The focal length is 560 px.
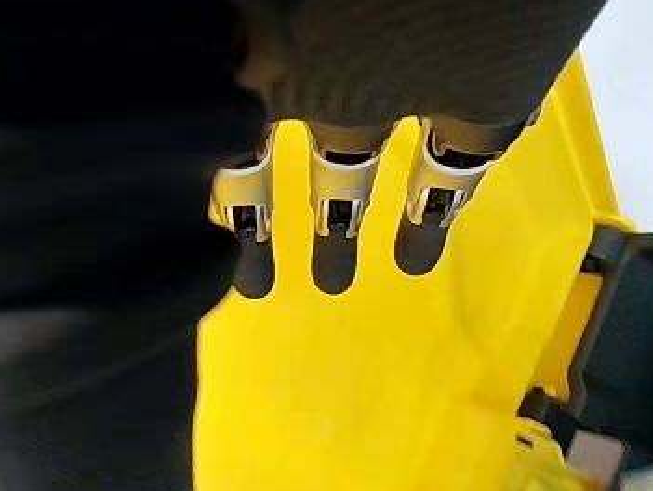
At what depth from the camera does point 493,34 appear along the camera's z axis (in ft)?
0.24

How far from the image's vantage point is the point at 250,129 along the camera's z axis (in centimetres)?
6.3

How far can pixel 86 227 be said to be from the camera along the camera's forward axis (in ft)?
0.17

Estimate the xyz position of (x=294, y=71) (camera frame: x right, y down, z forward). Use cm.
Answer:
(-0.4, -2.2, 7.4)

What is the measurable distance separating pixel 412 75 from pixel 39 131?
50mm

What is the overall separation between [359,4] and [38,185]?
0.129 feet

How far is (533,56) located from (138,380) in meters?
0.07

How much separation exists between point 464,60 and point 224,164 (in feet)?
0.12

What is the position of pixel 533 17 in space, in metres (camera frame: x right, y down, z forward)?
(0.025, -0.027, 0.072)

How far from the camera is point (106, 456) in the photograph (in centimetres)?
5.8

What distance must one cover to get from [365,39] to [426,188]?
76mm

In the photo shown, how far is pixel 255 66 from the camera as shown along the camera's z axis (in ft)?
0.21

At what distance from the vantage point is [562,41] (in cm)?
8.0

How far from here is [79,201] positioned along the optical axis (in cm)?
4.9

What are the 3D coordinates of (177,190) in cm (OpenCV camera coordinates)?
(-1.5, -0.5, 5.8)

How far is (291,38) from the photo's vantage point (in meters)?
0.07

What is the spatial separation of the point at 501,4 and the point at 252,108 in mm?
31

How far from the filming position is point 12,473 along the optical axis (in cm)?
5.4
